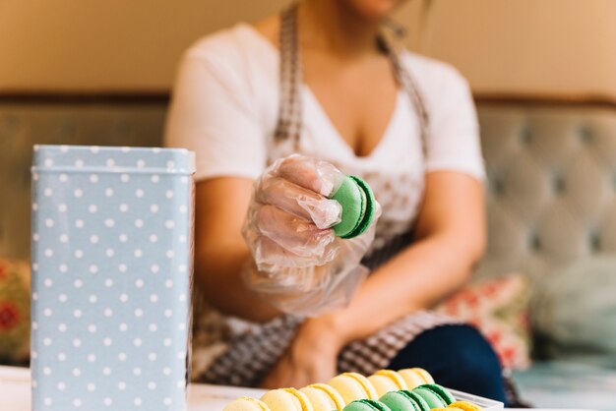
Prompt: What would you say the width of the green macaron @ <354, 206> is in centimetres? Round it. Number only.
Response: 4

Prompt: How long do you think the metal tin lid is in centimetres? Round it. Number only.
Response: 11

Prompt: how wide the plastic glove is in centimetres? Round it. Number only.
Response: 13

